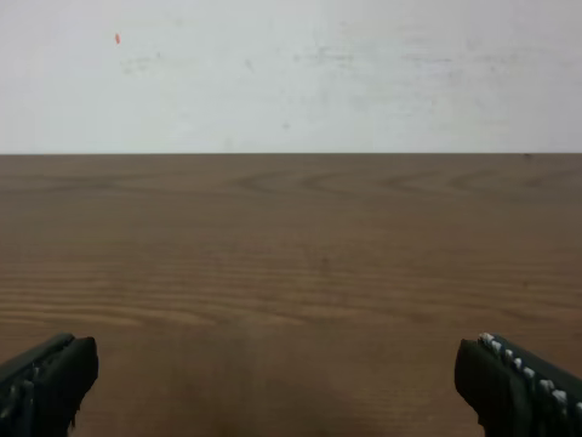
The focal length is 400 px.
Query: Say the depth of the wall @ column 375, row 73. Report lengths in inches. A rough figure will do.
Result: 22 in
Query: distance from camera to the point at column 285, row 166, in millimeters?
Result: 581 mm
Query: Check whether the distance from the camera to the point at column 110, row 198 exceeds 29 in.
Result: no
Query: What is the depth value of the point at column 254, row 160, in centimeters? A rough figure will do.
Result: 60 cm
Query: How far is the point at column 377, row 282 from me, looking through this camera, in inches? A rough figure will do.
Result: 15 in
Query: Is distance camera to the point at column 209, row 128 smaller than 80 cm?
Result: yes
